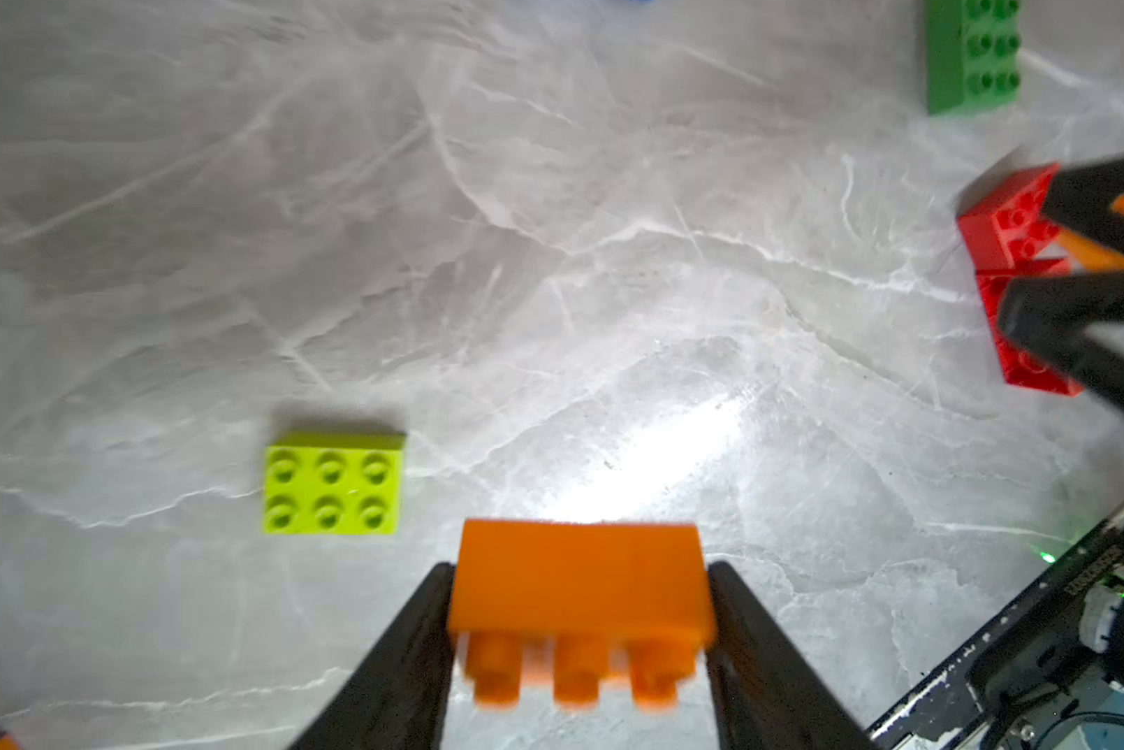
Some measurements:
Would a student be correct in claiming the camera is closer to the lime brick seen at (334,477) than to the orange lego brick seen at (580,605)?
no

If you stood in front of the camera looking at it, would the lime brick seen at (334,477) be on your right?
yes

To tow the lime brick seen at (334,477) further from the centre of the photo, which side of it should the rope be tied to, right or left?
left

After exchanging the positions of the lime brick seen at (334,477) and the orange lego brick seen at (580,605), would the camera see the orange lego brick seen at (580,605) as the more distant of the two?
yes

